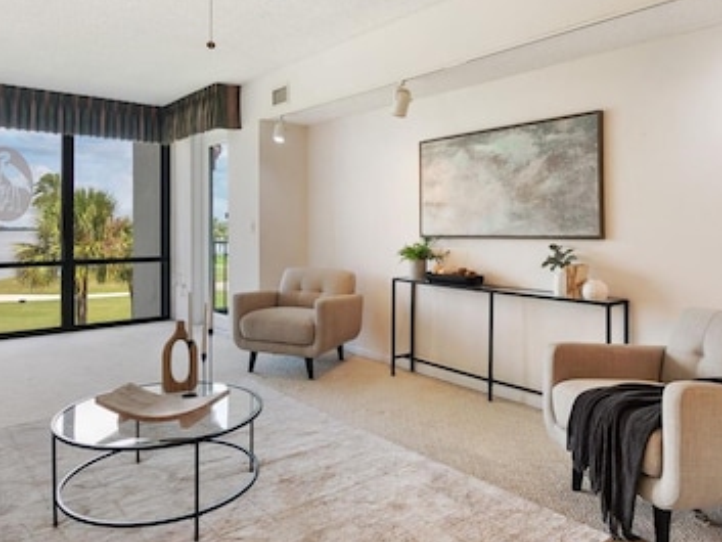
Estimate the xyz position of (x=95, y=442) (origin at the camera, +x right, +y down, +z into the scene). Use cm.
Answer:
(-102, 65, 223)

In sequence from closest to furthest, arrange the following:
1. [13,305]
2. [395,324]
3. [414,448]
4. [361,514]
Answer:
[361,514]
[414,448]
[395,324]
[13,305]

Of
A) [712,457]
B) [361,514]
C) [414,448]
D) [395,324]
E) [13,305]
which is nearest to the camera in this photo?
[712,457]

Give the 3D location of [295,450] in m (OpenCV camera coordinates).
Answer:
(-0.34, 0.92, 3.03)

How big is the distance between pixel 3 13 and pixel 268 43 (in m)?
1.80

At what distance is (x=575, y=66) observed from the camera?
3531 millimetres

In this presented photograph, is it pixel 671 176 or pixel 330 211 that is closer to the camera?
pixel 671 176

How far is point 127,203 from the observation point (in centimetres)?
669

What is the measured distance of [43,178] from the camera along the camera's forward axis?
6.07 m

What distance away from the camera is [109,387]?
4.26 meters

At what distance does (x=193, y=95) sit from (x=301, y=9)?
109 inches

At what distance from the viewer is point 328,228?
5.55 m

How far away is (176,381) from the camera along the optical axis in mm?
2798

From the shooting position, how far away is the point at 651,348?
2815 millimetres

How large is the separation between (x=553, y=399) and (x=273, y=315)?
8.05 ft

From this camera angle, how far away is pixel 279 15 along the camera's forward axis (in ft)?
12.2

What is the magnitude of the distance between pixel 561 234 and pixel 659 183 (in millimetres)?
653

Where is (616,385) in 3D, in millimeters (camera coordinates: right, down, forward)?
(1084, 476, 2496)

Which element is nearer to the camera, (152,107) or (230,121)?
(230,121)

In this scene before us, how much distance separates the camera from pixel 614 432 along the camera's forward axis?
2.25m

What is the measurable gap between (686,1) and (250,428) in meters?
2.99

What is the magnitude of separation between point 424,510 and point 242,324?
2.54 meters

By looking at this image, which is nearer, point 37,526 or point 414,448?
point 37,526
